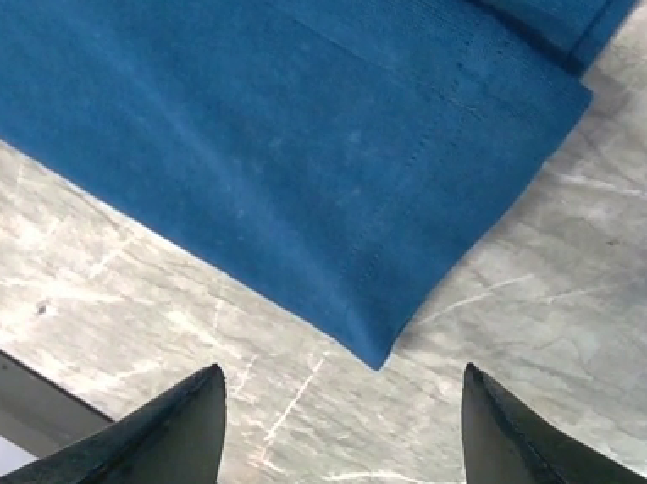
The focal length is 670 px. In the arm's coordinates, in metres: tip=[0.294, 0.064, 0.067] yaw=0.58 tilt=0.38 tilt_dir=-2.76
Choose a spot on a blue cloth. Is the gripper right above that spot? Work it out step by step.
Blue cloth: pixel (307, 109)
Going straight down, the gripper lands at: (413, 242)
Offset right in the image ≈ -0.029 m
Offset up in the image ≈ 0.034 m
Image right, in the arm's axes = (cos(yaw), sin(yaw)) = (cos(0.58), sin(0.58)) = (0.836, 0.548)
Image up, in the arm's axes = (-sin(yaw), cos(yaw)) = (-0.548, 0.836)
Move = offset right × image right + offset up × image up = -0.029 × (0.836, 0.548) + 0.034 × (-0.548, 0.836) = (-0.043, 0.013) m
New position = tip + move = (0.294, 0.064) + (-0.043, 0.013) = (0.251, 0.077) m
Length of the move = √((-0.043)² + 0.013²) = 0.045 m
Lined up (within 0.02 m)? 0.045 ≥ 0.02, so no
